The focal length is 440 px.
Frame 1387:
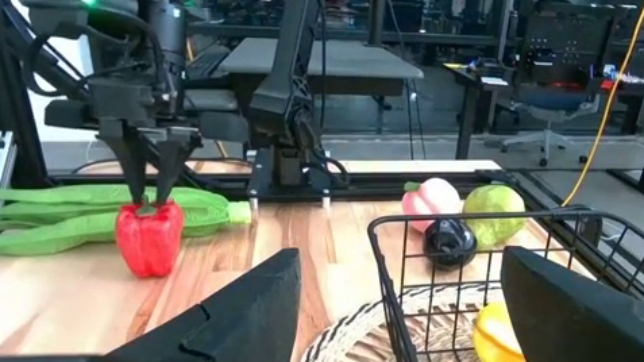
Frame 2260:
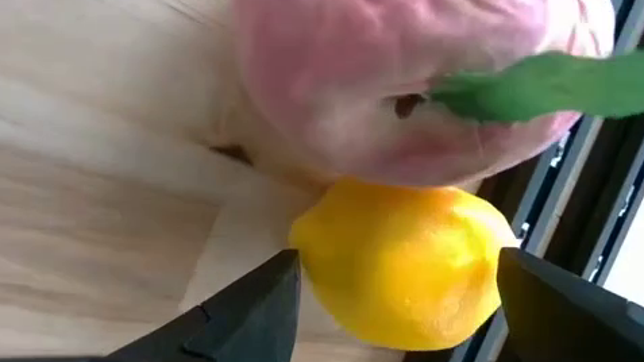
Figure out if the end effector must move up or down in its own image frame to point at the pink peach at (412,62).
up
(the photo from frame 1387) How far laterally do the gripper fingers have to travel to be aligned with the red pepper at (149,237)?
left: 22.7 cm
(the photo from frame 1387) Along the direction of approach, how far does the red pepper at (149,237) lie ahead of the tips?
29.5 cm
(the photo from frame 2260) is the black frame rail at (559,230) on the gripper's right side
yes
